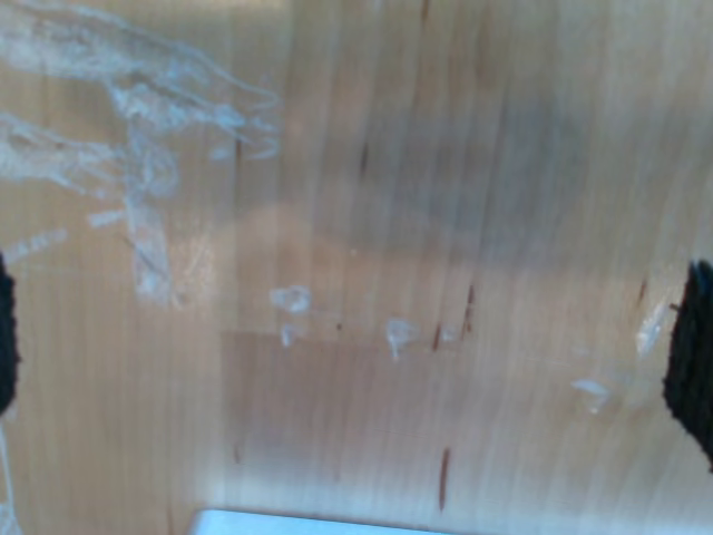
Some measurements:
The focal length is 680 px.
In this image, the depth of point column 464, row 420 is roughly 129 mm.
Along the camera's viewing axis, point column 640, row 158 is 104 mm out.
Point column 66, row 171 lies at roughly 113 mm from the camera.
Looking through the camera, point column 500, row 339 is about 121 mm away.
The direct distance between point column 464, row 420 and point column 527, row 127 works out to 57 mm.
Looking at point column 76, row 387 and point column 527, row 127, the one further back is point column 76, row 387.
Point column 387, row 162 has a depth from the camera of 108 mm.
